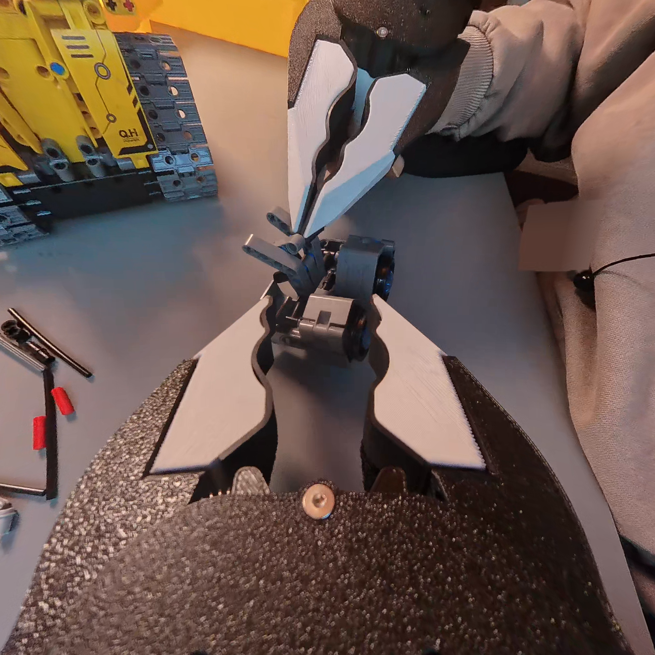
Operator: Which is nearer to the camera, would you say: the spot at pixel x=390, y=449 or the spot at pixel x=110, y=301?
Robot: the spot at pixel x=390, y=449
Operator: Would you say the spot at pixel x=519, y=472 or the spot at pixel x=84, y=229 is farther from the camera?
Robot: the spot at pixel x=84, y=229
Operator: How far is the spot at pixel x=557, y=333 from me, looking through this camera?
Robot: 0.216 metres
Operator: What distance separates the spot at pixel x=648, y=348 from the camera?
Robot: 0.154 metres
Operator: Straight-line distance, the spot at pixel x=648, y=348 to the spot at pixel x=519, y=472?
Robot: 0.166 metres
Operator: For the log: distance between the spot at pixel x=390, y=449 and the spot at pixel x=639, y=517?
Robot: 0.194 metres
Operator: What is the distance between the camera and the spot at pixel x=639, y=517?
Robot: 0.153 metres
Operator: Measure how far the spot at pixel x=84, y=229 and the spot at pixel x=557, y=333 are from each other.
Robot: 0.360 metres
